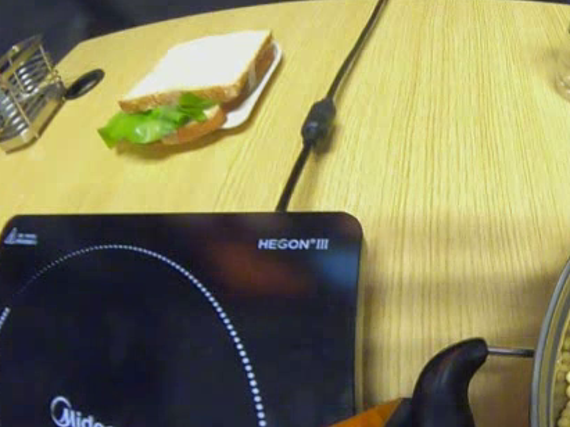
- Less than 9 centimeters from the camera: is that where the point at (266, 253) is?
- no
- Depth-wise, which is further back, the point at (285, 372) or the point at (436, 257)?
- the point at (436, 257)
- Give me the depth of the point at (436, 225).
- about 23 centimeters
- Distance of the point at (194, 214) from camera < 14 centimeters?
- no
- Checking: how far is the point at (409, 350) from my camera right now?
- about 19 centimeters
